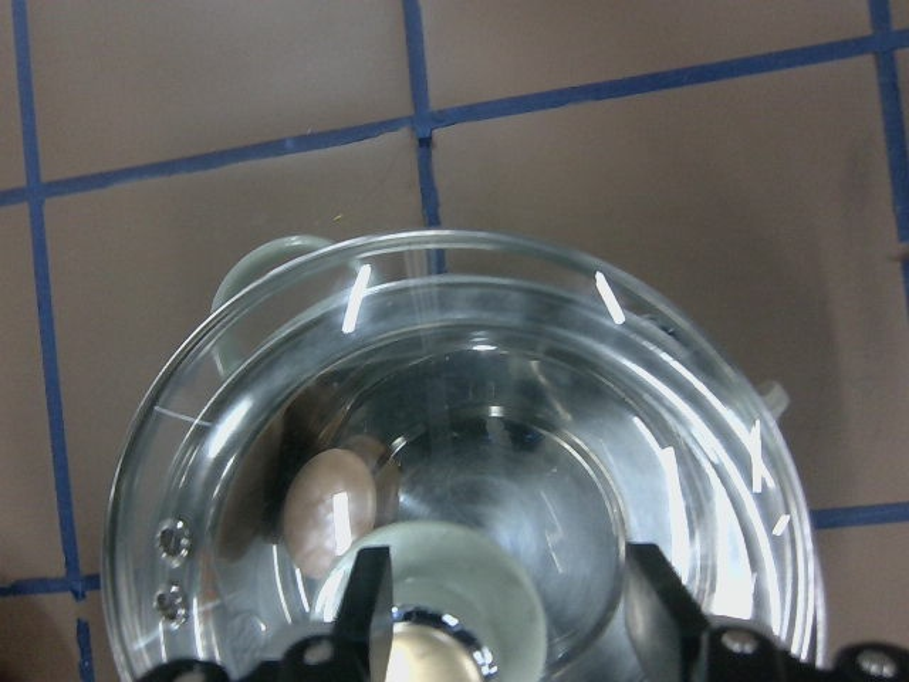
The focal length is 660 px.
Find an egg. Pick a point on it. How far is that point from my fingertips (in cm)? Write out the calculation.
Where the fingertips would meet: at (505, 579), depth ≈ 16.0 cm
Egg: at (330, 503), depth ≈ 29.7 cm
Forward = object depth − fingertip depth = 29.7 − 16.0 = 13.7 cm
Right of the fingertips ≈ -6.9 cm
Down from the fingertips ≈ 1.6 cm
Total distance = √(forward² + right² + down²) = √(13.7² + (-6.9)² + 1.6²) = 15.4 cm
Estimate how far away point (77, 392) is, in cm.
40.1
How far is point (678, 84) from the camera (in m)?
0.35
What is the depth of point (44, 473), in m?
0.40
